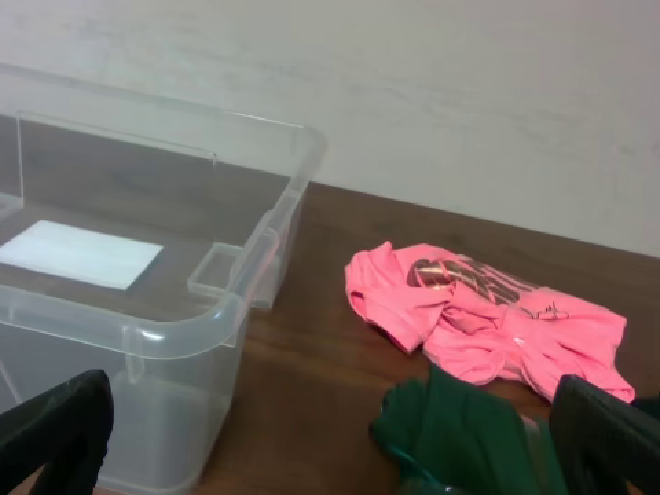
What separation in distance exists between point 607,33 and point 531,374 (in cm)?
40.9

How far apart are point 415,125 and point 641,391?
0.37 meters

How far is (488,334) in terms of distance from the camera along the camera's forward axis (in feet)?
1.12

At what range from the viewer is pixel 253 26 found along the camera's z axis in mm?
540

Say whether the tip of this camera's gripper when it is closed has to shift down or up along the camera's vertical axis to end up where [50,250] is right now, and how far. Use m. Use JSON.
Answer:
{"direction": "up", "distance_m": 0.031}

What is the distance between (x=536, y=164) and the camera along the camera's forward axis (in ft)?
1.88

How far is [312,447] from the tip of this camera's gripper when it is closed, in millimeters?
204

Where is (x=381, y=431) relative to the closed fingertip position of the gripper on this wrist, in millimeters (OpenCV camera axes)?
(30, 70, 160)

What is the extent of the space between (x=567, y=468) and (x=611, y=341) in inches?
12.18

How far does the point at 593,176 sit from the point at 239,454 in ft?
1.79

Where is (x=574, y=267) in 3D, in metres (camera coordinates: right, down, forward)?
(0.297, 0.024, 0.540)

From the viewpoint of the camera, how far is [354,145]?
594 mm

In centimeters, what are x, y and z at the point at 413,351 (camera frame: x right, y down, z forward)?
(6.8, 8.5, 36.4)

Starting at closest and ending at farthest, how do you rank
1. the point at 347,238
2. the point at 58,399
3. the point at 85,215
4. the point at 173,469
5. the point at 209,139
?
1. the point at 58,399
2. the point at 173,469
3. the point at 209,139
4. the point at 85,215
5. the point at 347,238

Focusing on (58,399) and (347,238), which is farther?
(347,238)

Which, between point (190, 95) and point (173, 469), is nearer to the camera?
point (173, 469)

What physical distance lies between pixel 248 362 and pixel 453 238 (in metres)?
0.32

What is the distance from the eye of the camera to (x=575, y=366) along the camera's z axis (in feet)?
1.08

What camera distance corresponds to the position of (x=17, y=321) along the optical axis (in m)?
0.17

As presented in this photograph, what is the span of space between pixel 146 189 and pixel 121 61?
0.27 m

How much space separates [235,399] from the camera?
29.8 cm

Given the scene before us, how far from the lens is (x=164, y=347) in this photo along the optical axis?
0.543ft

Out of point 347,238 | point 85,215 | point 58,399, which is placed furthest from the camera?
point 347,238

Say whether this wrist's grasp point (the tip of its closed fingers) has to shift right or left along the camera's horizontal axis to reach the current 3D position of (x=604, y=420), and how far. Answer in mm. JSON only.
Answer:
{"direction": "right", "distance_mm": 48}

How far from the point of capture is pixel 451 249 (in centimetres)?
52.7

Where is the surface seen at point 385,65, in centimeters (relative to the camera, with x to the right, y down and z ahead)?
(6.8, -22.2, 54.1)

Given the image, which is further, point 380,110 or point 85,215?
point 380,110
